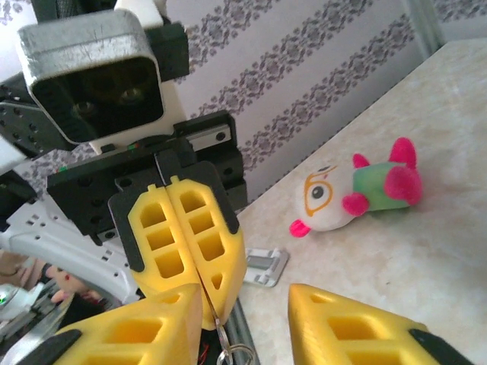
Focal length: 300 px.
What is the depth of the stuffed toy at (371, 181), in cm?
42.0
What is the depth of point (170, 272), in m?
0.130
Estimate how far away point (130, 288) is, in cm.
39.3
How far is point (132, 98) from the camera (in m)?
0.118
